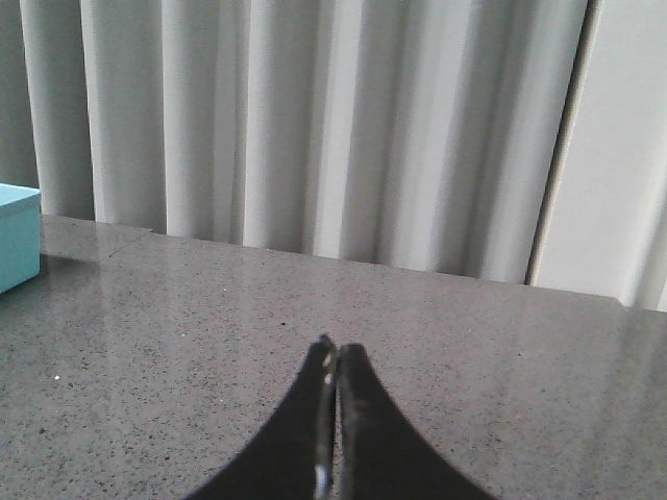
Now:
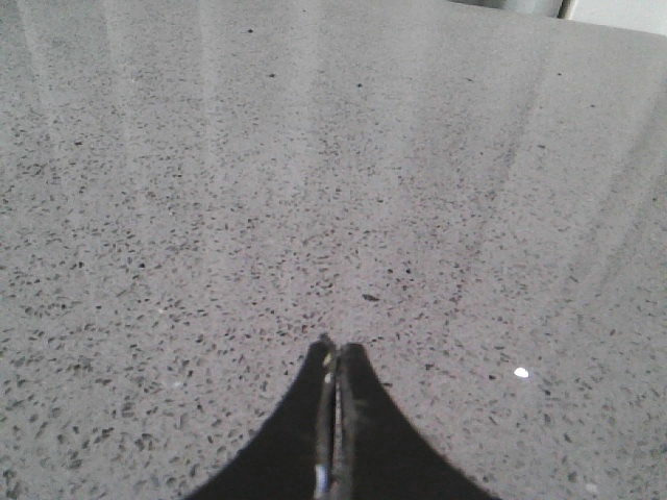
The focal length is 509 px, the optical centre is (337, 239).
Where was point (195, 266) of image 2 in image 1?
out of view
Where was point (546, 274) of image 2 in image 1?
out of view
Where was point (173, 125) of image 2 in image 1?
[230, 435]
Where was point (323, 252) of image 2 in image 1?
out of view
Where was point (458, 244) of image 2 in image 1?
out of view
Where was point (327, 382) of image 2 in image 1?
on the gripper
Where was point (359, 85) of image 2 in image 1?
hidden
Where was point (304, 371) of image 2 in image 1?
on the gripper
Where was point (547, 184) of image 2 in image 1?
[501, 482]
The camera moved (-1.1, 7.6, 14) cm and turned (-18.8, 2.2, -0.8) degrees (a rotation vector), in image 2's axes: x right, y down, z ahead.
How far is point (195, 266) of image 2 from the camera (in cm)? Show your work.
Same point in image 1: out of view, so can't triangulate
Depth by eye ≈ 19.3 cm
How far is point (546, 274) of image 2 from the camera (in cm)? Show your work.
Same point in image 1: out of view, so can't triangulate
Depth by eye ≈ 21.4 cm
